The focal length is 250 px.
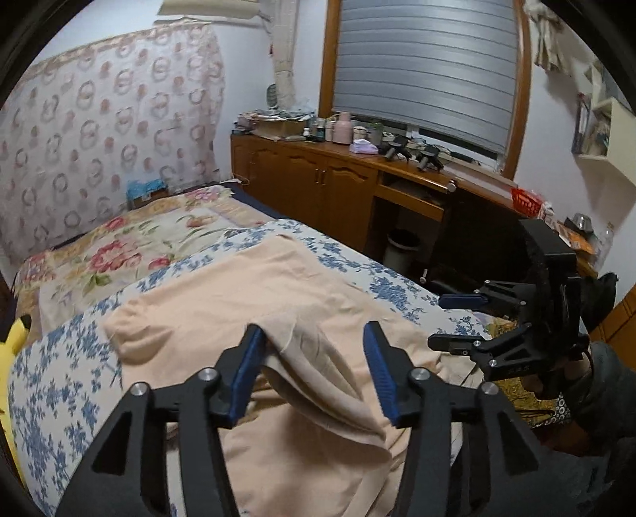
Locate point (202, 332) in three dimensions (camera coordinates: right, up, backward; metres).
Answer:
(-0.137, -0.083, -0.267)

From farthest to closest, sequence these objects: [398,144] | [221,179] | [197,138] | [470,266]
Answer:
[221,179] > [197,138] > [398,144] > [470,266]

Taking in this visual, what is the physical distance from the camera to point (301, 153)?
5.000 ft

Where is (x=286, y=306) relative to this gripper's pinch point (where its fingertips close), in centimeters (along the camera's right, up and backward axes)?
(-3.8, -2.1, -18.7)

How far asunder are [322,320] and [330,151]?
134.2 centimetres

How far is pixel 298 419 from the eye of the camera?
0.645 ft

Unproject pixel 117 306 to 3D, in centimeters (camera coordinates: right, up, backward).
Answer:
(-30.8, -6.5, -28.3)

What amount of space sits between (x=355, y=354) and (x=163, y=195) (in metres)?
1.836

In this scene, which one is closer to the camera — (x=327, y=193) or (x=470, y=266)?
(x=470, y=266)

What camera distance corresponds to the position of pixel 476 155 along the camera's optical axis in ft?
3.967

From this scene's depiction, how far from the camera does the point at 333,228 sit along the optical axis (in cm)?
161.3

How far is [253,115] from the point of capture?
1.625 metres

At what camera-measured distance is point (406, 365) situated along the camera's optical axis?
8.2cm

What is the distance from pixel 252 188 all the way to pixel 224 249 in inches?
72.45

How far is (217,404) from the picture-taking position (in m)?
0.064

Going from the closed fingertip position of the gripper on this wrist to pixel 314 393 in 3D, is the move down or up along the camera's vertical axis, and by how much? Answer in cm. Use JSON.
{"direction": "down", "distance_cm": 2.5}

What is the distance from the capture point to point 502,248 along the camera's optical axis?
0.691m

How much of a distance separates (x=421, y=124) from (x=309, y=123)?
33.37 inches

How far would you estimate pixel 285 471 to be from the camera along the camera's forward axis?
6.10 inches

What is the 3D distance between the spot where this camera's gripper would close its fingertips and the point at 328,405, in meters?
0.043

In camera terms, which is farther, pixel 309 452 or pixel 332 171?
pixel 332 171

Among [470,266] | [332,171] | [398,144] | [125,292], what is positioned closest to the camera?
[125,292]

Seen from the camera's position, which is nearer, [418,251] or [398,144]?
[398,144]

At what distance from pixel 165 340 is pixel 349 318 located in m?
0.229

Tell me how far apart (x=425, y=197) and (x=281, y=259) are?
1.039 metres

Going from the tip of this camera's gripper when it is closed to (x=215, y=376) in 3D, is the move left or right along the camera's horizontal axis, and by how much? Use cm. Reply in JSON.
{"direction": "left", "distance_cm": 3.4}

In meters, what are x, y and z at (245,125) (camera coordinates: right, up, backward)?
(-0.598, 1.186, -1.784)
